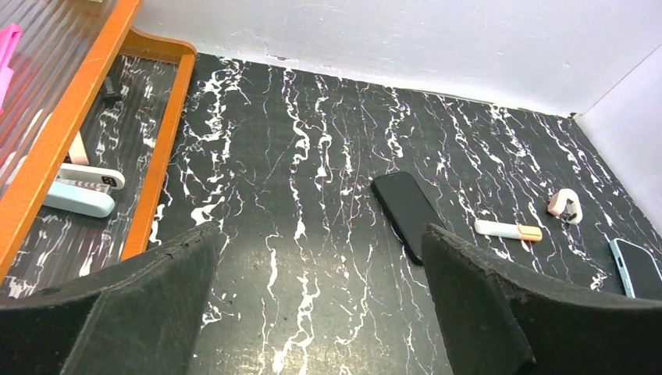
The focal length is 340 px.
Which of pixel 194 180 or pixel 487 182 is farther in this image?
pixel 487 182

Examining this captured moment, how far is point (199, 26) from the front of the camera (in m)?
0.588

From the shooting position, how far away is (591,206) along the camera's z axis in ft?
2.127

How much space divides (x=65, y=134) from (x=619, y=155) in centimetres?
101.6

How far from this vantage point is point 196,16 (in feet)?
1.882

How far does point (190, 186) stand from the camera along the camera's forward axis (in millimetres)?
445

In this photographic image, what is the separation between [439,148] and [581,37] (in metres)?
0.388

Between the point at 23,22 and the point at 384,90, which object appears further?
the point at 384,90

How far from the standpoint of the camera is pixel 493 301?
8.7cm

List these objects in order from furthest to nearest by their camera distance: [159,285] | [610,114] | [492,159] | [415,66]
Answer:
[610,114], [415,66], [492,159], [159,285]

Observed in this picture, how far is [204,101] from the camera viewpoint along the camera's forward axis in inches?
21.37

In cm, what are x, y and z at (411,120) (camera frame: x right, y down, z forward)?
(16.8, -13.6, 65.7)

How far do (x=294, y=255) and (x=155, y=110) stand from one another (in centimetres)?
30.2

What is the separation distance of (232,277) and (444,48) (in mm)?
591

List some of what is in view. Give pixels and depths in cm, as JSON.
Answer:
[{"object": "pale blue case", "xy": [638, 268], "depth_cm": 56.5}, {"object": "bare black phone", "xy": [406, 209], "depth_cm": 50.5}]

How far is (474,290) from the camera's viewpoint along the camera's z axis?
98 mm

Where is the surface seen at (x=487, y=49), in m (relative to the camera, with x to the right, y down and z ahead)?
(0.332, -0.288, 0.684)

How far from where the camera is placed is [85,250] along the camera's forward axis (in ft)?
1.161
